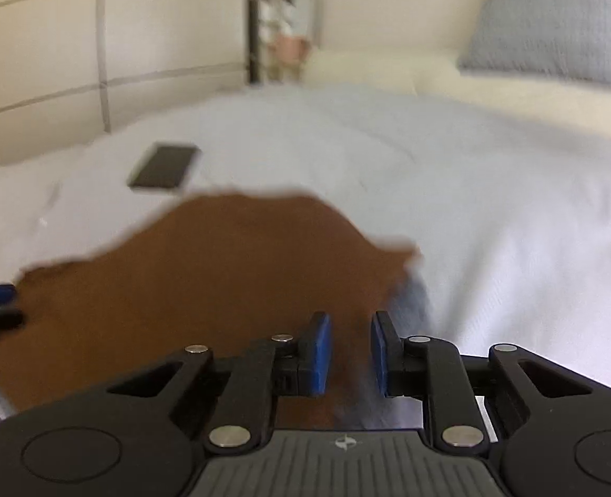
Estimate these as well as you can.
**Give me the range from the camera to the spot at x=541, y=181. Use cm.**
Roughly 32.0 centimeters.

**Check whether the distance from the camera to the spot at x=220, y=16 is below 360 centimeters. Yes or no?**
Yes.

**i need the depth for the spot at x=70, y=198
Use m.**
Roughly 0.467 meters.

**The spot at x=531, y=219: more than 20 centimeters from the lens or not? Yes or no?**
Yes.

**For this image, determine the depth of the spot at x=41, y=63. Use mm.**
Roughly 1679 millimeters.

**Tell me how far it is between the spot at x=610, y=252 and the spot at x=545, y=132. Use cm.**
Roughly 27.8 centimeters.

